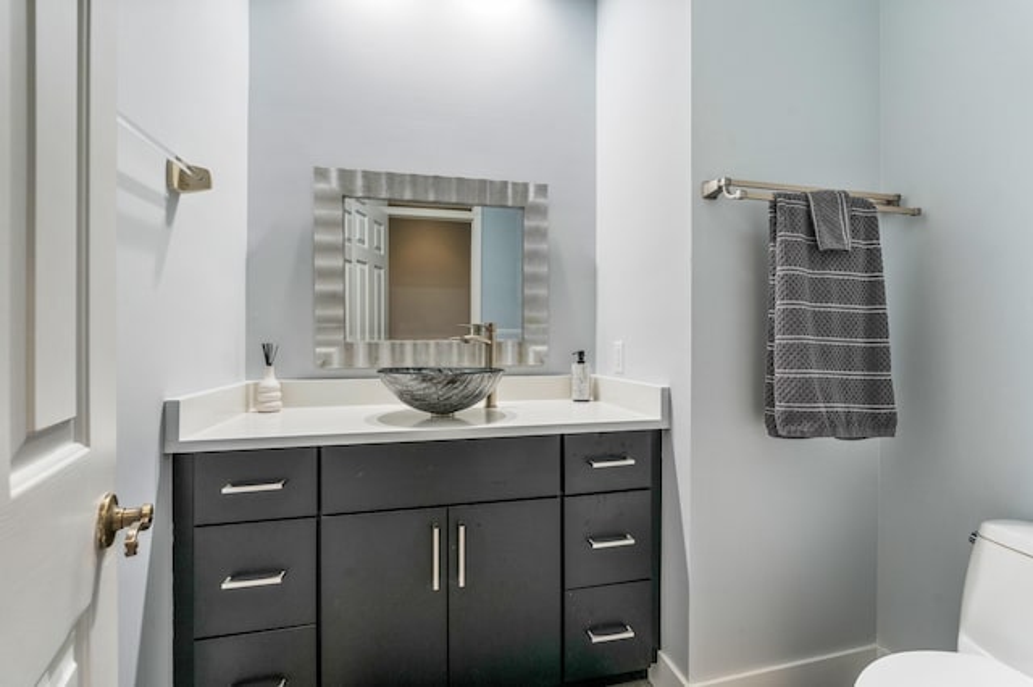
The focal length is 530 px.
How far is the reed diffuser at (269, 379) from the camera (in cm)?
180.8
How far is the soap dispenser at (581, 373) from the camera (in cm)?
205.3
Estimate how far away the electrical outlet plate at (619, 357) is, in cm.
197.9
